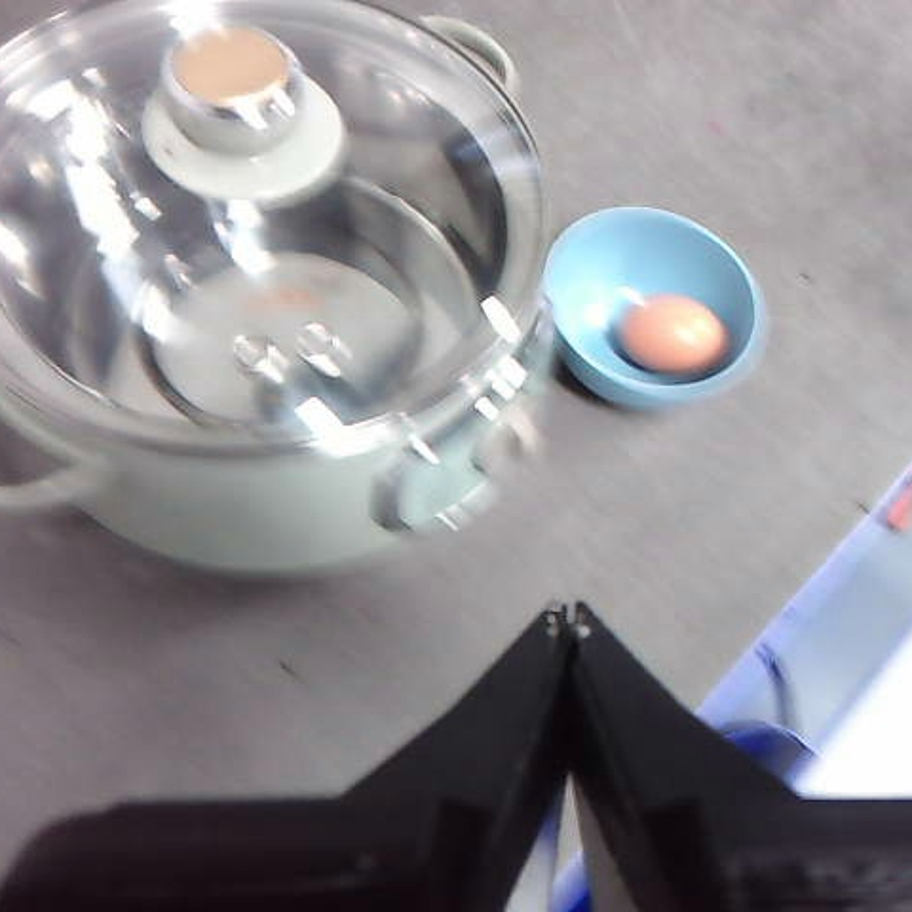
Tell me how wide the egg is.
6.2 centimeters.
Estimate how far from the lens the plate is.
50.0 centimeters.
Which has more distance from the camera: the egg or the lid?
The egg.
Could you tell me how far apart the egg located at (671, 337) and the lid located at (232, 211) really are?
23.6 centimeters.
